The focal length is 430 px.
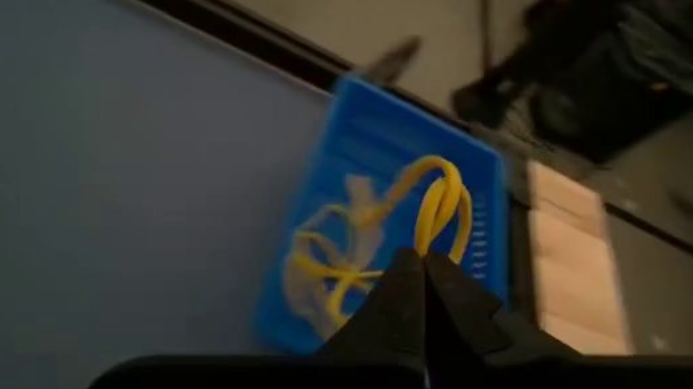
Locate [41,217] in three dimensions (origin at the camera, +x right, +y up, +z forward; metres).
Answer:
(-0.134, -0.010, 0.202)

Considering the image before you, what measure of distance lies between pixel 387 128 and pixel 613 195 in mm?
2161

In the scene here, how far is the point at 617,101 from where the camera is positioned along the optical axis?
1.72 metres

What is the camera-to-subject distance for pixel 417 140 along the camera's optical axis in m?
0.27

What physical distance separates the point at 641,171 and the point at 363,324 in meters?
2.73

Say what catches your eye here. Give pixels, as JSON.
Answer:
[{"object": "yellow rubber band", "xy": [440, 211]}, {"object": "blue basket", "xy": [391, 203]}]

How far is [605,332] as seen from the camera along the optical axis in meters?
0.32

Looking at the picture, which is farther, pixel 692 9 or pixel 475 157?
pixel 692 9

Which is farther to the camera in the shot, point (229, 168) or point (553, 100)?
point (553, 100)

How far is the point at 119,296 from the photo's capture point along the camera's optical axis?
7.84 inches

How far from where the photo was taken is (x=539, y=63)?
5.177 feet

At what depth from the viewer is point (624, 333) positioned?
13.02 inches

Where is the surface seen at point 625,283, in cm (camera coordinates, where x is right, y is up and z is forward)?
(117.4, -37.3, 173.3)

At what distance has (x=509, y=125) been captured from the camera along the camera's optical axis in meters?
1.90

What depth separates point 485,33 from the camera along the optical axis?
2.20 metres

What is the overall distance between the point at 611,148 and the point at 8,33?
7.341ft

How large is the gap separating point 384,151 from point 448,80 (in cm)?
169.9

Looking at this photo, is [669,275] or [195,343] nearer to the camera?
[195,343]
